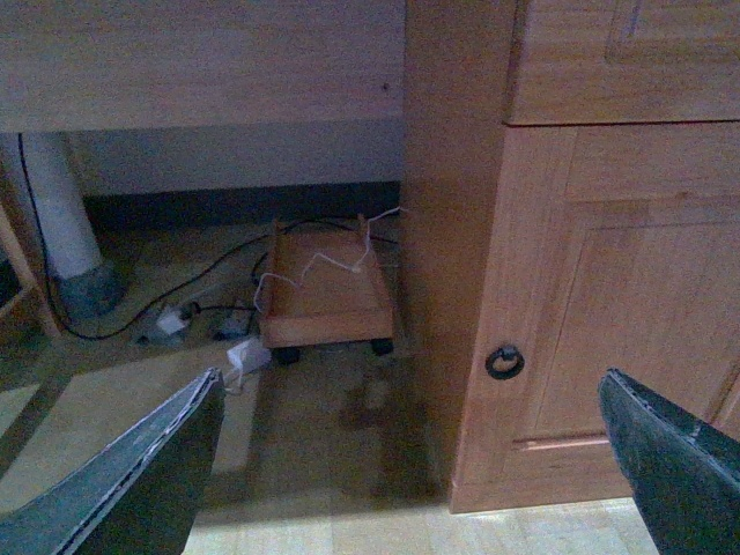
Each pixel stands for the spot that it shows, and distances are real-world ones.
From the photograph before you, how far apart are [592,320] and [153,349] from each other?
92.5cm

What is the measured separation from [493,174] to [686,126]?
0.153 metres

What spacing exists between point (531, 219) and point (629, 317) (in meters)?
0.169

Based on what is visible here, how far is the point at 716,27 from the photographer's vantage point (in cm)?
33.0

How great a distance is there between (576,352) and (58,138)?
1.109 m

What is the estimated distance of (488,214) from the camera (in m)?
0.405

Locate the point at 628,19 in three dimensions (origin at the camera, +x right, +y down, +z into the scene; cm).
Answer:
(18.2, -18.6, 32.1)

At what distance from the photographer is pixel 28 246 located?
37.52 inches

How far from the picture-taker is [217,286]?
1309 mm

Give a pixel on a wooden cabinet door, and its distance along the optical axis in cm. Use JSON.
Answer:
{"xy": [601, 290], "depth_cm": 44.5}

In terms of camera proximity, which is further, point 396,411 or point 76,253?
point 76,253

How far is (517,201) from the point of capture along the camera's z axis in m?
0.387

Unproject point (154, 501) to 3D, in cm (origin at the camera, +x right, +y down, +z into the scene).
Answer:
(-3.5, 3.5, 7.4)

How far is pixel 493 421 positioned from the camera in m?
0.535

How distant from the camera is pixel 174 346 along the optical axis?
1049mm

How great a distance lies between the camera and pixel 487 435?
546 mm

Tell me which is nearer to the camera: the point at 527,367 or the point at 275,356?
the point at 527,367

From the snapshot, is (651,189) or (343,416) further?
(343,416)
